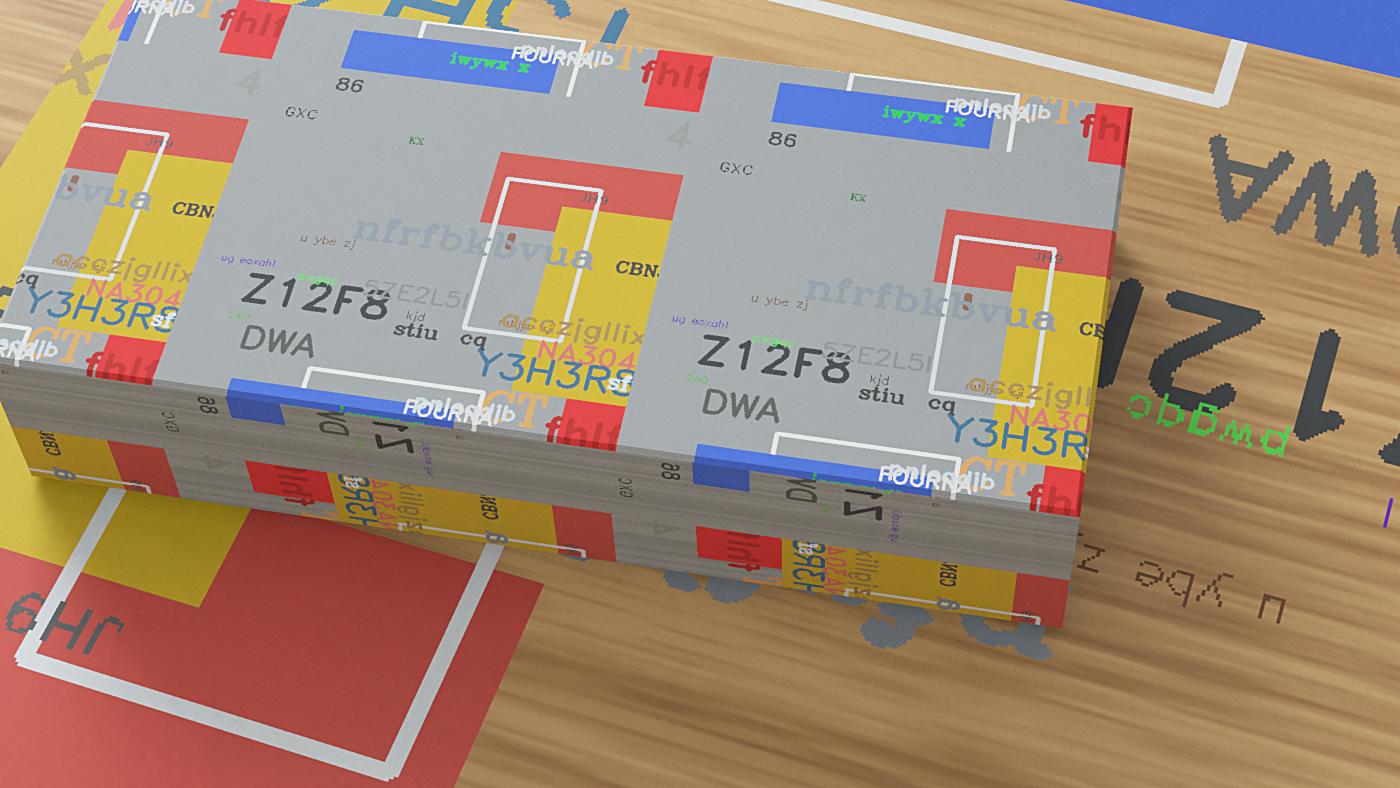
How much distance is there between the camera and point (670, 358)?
17.07 inches

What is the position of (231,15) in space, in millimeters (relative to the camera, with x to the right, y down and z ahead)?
(-83, -67, 479)

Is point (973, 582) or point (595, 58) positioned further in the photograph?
point (595, 58)

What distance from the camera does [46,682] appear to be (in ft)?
1.455

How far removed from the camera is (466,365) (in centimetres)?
43.4

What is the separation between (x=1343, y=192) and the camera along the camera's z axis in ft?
1.622

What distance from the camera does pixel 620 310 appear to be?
439 mm

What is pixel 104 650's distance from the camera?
0.447 metres

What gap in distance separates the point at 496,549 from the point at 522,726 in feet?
0.112

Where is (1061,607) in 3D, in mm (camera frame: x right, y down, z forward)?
(59, 35, 437)

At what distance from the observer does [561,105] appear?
0.465 metres

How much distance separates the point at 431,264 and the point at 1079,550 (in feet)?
0.388

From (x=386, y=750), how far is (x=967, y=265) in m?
0.123

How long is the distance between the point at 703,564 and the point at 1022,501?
60 mm

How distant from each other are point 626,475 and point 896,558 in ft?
0.150

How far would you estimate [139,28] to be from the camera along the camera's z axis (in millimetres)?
478

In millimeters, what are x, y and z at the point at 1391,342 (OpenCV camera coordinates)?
(122, -9, 475)

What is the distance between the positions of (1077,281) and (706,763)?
3.88 inches

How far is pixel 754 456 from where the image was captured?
422 mm

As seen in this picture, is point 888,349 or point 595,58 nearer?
point 888,349
